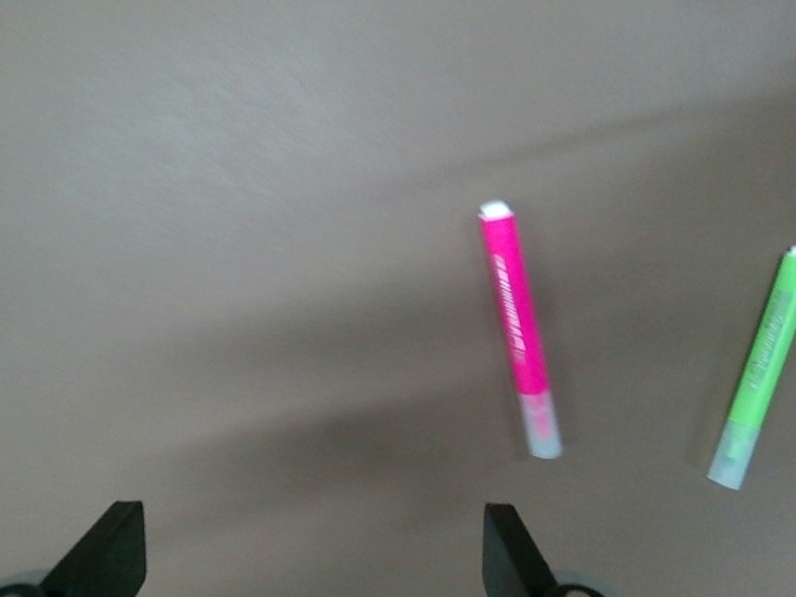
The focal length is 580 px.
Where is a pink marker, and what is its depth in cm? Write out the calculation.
Pixel: (522, 330)
Opposite edges: (494, 202), (548, 458)
Apparent size = √((548 - 494)² + (458 - 202)²) = 262 px
Physical size ≈ 13.6 cm
Distance = focal length × physical size / apparent size = 580 × 13.6 / 262 = 30.1 cm
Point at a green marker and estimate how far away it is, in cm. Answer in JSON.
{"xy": [764, 367], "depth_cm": 29.3}
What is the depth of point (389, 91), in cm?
27.0
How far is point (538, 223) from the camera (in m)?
0.28
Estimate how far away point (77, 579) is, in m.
0.12
